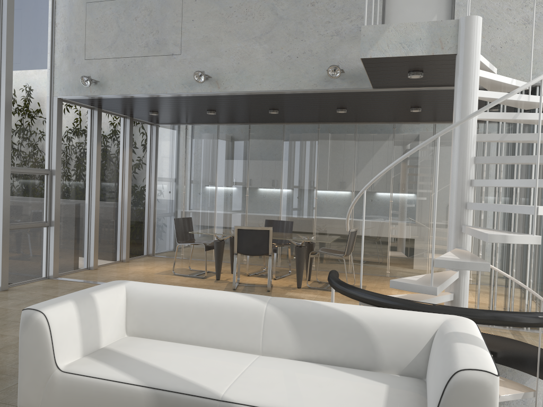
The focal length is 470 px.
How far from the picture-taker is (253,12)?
19.6 feet

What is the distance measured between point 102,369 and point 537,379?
4.03 metres

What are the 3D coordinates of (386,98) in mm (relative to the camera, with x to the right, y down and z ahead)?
(1502, -1371, 6124)

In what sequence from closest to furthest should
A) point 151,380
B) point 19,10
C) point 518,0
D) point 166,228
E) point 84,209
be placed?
point 151,380 → point 518,0 → point 19,10 → point 84,209 → point 166,228

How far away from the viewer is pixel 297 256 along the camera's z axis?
22.8 feet

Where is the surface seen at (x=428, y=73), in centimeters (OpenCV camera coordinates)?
(161, -133, 480)

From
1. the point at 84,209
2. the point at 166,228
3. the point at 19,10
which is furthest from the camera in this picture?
the point at 166,228

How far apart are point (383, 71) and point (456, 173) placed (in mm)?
1367

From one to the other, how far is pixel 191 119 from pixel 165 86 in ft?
7.62

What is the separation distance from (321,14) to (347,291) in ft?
11.8

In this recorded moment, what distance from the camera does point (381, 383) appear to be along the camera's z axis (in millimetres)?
2625

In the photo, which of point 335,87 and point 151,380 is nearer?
point 151,380

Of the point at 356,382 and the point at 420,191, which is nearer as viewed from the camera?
the point at 356,382

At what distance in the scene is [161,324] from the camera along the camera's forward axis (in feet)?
10.7

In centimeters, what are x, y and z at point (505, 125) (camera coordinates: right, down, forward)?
(280, -93, 562)

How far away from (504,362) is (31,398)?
443 centimetres

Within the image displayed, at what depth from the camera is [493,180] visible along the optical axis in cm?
388

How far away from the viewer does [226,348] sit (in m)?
3.13

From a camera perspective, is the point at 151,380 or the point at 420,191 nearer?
the point at 151,380

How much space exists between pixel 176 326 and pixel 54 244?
14.9ft

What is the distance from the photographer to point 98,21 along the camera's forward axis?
6.68 meters

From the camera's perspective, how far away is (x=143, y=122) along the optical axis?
9271 millimetres

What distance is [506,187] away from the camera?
5.48 m
